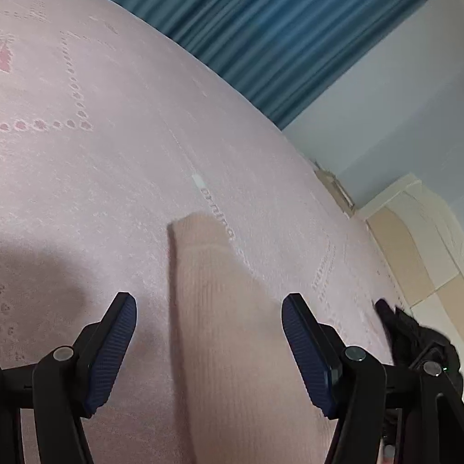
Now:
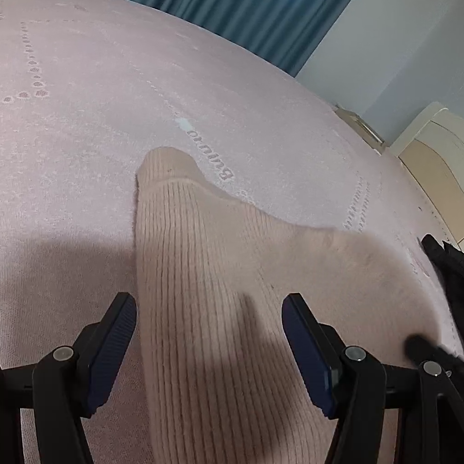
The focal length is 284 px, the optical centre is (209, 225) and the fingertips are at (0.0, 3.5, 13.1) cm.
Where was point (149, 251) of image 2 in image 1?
[188, 305]
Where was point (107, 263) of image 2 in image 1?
[149, 303]
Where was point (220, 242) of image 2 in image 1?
[239, 301]
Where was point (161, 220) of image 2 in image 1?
[199, 278]
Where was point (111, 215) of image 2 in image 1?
[151, 262]
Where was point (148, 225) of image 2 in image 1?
[187, 282]
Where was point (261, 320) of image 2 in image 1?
[258, 358]
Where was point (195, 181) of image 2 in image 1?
[221, 248]
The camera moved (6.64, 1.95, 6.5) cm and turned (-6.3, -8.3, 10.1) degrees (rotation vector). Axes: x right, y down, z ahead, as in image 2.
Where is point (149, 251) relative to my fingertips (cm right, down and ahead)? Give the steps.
In image 1: (188, 305)
Lens distortion: small
Corrected for the turn = (188, 305) rotated by (6.3, 8.3, -10.1) degrees = (240, 271)
Parallax in x = 240 - 149 = 91 px
Pixels from centre = 240 - 209 = 31 px
Depth = (focal length × move right - pixels from centre × move ahead) / parallax = (284 × 6.64 - 31 × 6.5) / 91 = (1885.76 - 201.5) / 91 = 1684.26 / 91 = 18.5 cm
Right of the camera = (x - centre x) × depth / focal length = (149 - 209) × 18.5 / 284 = -3.9 cm
Down from the camera = (y - centre y) × depth / focal length = (251 - 225) × 18.5 / 284 = 1.7 cm
From the fingertips = (right, down, depth) - fingertips = (-3.9, 1.7, 18.5) - (0.0, 3.5, 13.1) = (-3.9, -1.8, 5.4) cm
Would closing now pinch that exact spot? no
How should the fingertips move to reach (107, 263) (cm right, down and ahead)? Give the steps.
In image 1: (149, 303)
Lens distortion: small
Corrected for the turn = (149, 303) rotated by (6.3, 8.3, -10.1) degrees = (203, 275)
Parallax in x = 203 - 107 = 96 px
Pixels from centre = 203 - 209 = -6 px
Depth = (focal length × move right - pixels from centre × move ahead) / parallax = (284 × 6.64 - (-6) × 6.5) / 96 = (1885.76 - (-39)) / 96 = 1924.76 / 96 = 20.0 cm
Right of the camera ≈ -7.6 cm
Down from the camera ≈ 2.9 cm
From the fingertips = (right, down, depth) - fingertips = (-7.6, 2.9, 20.0) - (0.0, 3.5, 13.1) = (-7.6, -0.6, 6.9) cm
Would closing now pinch that exact spot? no
